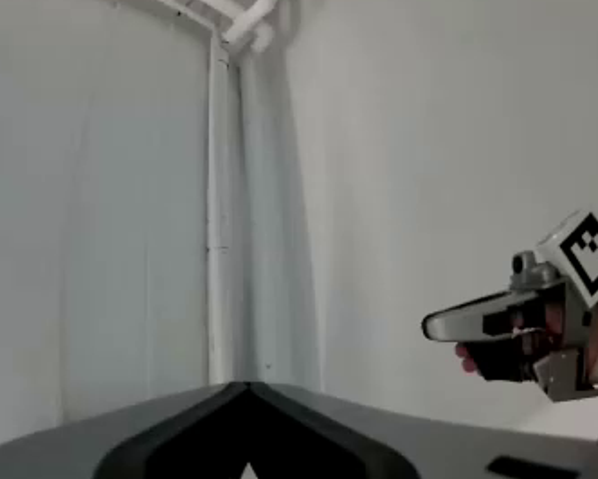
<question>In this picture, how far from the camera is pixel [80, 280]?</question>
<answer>Approximately 64.7 centimeters.</answer>
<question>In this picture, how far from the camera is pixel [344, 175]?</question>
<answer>Approximately 123.5 centimeters.</answer>
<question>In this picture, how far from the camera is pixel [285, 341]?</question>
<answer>Approximately 114.4 centimeters.</answer>
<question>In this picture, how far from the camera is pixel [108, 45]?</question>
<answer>Approximately 82.9 centimeters.</answer>
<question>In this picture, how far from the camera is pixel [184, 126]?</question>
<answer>Approximately 104.5 centimeters.</answer>
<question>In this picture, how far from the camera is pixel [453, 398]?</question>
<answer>Approximately 85.9 centimeters.</answer>
